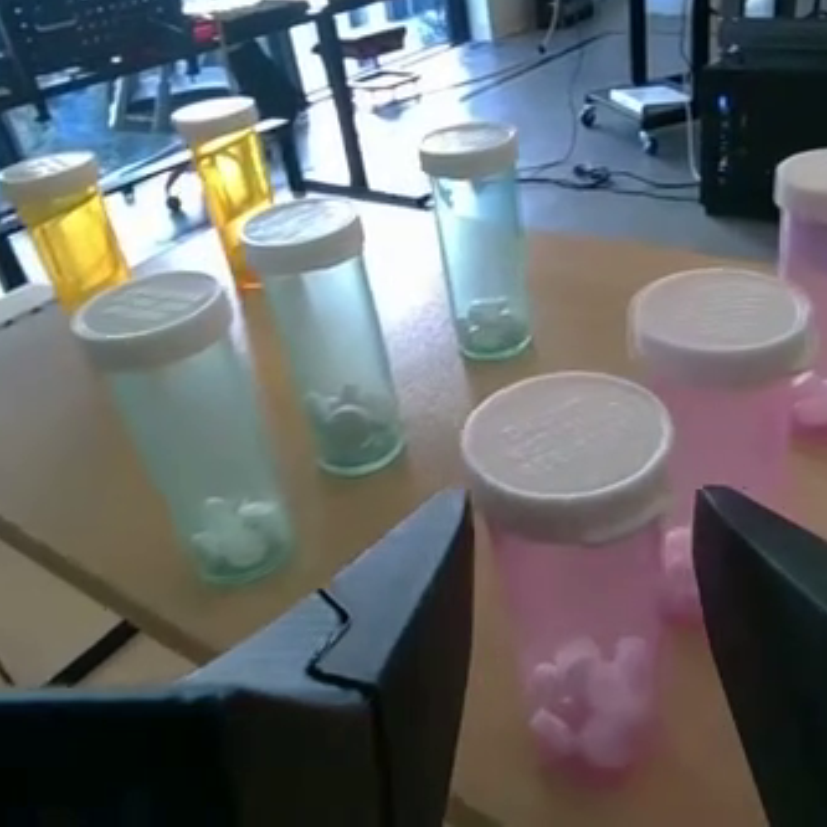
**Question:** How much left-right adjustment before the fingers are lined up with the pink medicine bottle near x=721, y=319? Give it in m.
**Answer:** Right by 0.02 metres.

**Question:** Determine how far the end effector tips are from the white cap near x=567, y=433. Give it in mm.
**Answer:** 12 millimetres.

